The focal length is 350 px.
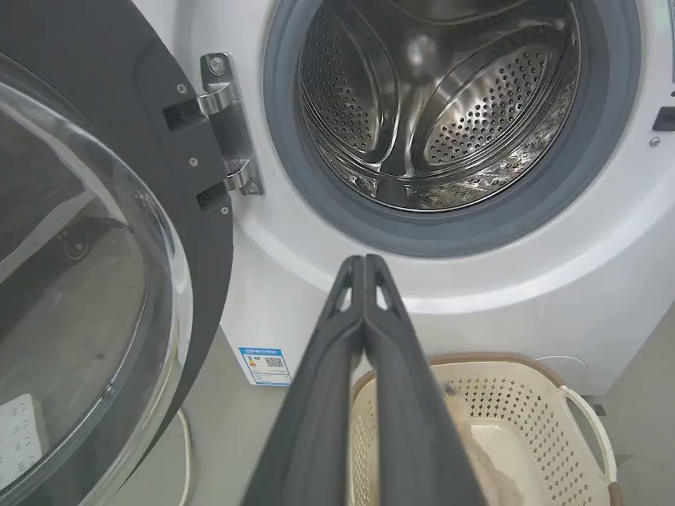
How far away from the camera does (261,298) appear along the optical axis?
477 mm

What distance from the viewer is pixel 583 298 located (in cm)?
39.3

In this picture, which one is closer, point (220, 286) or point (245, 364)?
point (220, 286)

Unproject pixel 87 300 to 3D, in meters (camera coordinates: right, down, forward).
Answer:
(-0.191, 0.036, 0.279)

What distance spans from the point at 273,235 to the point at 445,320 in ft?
0.81

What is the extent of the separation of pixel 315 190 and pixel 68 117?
214 millimetres

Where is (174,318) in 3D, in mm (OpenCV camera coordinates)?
(-113, 45, 251)

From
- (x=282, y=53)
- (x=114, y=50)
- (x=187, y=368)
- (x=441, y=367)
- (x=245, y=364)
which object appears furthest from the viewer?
(x=245, y=364)

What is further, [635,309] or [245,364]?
[245,364]

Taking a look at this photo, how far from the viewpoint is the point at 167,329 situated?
0.26 metres

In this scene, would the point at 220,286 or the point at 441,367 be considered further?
the point at 441,367

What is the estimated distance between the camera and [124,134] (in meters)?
0.25

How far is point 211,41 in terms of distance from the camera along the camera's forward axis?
11.98 inches

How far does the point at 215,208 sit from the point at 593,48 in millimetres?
367

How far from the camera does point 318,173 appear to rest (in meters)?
0.38

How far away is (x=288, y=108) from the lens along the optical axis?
1.079 ft

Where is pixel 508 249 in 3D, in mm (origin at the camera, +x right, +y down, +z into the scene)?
(199, -4, 389)

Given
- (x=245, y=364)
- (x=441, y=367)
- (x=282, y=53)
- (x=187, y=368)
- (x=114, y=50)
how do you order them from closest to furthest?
(x=114, y=50)
(x=282, y=53)
(x=187, y=368)
(x=441, y=367)
(x=245, y=364)

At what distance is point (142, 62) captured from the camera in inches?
9.66

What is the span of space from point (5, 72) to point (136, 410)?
0.741 ft

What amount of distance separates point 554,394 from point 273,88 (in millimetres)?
506

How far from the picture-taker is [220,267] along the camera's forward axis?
1.177 feet

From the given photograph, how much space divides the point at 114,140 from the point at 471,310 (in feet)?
1.33
